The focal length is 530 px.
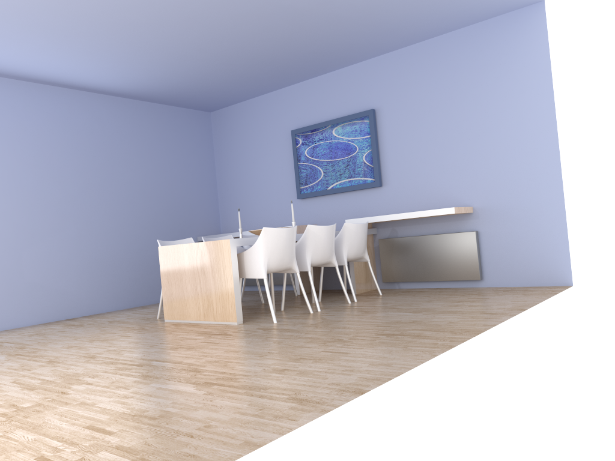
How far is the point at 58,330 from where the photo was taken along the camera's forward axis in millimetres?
5139

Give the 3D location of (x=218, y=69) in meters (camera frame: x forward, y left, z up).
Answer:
(6.13, 1.02, 1.85)

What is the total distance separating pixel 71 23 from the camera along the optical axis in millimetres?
4596

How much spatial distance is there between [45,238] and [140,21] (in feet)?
8.98

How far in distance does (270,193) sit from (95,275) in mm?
2472

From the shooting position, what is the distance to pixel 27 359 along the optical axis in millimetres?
3710

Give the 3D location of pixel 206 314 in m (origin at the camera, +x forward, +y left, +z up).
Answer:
(4.68, 0.88, -0.74)

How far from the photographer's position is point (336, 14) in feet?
16.1

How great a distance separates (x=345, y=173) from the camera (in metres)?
6.44

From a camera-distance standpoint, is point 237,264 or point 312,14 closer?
point 237,264

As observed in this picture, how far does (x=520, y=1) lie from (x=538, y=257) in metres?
2.42

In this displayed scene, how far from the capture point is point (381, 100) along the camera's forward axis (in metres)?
6.16

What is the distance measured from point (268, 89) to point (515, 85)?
3.19 m

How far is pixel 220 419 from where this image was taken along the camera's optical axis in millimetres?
2022

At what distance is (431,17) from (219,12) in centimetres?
204

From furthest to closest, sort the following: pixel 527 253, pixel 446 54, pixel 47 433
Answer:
pixel 446 54 > pixel 527 253 > pixel 47 433

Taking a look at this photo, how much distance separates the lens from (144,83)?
636 centimetres

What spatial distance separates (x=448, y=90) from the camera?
564 centimetres

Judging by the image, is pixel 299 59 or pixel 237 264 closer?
pixel 237 264

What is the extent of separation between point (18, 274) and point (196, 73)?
2.95 m

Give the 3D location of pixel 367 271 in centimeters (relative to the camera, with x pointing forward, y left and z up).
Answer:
(616, -70, -47)

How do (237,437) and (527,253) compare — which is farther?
(527,253)

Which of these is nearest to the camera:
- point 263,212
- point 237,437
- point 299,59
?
point 237,437
